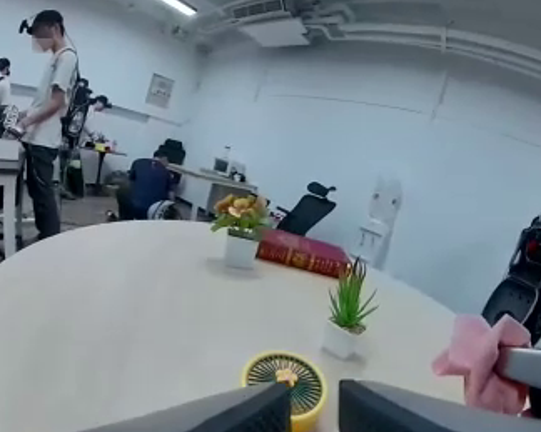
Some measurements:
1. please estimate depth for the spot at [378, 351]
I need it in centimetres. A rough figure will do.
33
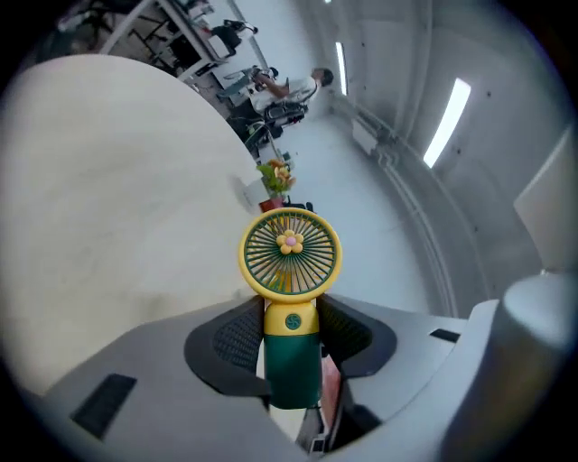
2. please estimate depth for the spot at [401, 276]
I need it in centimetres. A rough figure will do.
212
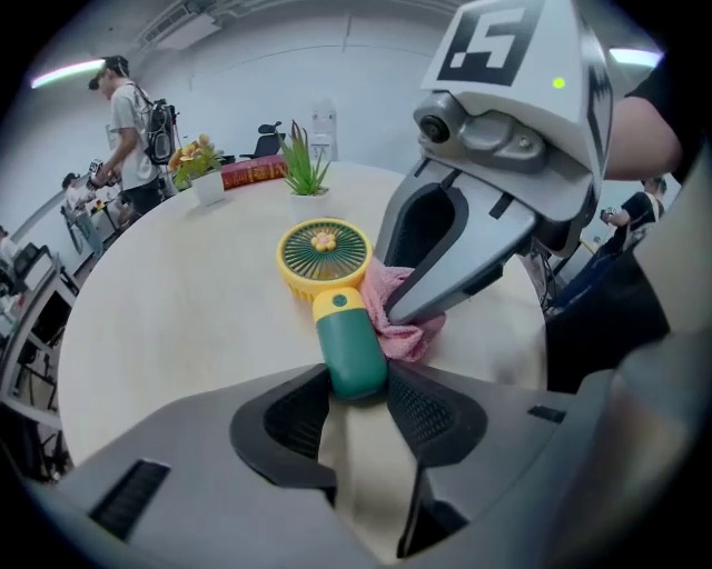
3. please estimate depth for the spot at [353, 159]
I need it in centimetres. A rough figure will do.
209
